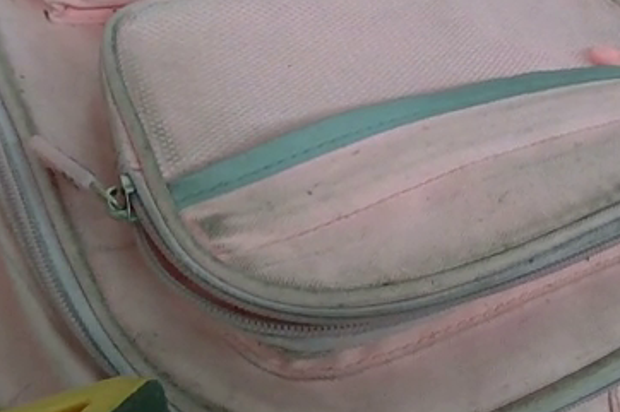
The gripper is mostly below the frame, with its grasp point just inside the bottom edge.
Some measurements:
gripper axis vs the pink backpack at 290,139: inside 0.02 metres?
no
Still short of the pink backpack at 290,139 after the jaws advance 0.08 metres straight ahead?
yes
